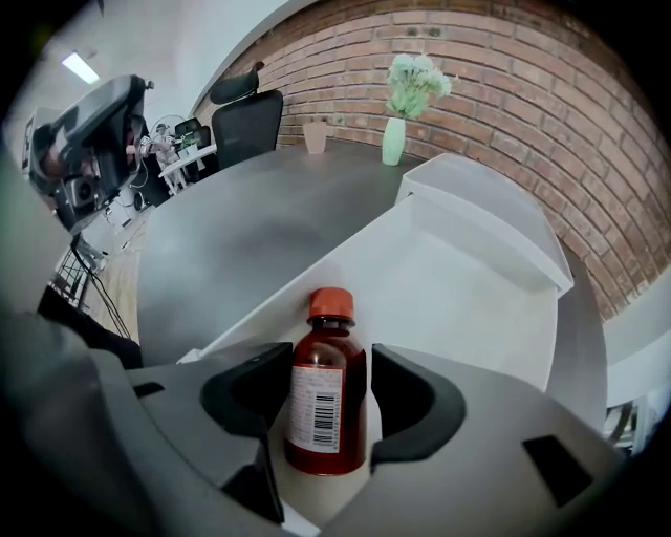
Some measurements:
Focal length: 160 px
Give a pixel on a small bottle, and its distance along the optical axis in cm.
325,387, 7.0 cm
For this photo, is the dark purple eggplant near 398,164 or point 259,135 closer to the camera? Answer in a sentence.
This photo doesn't show any dark purple eggplant.
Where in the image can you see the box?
462,283
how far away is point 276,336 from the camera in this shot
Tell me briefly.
About 9.9 cm from the camera.
